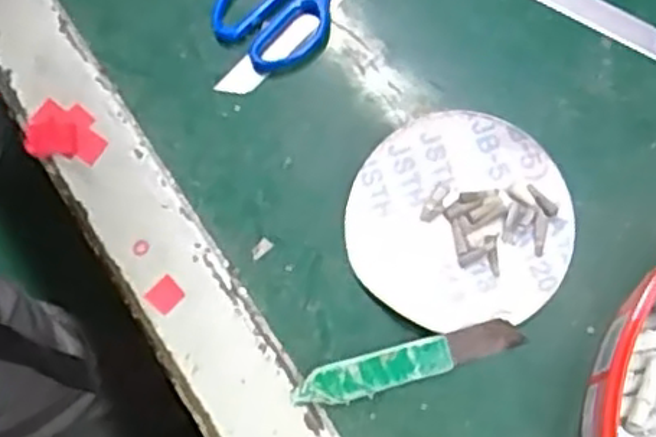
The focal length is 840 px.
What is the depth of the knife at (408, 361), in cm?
41.4
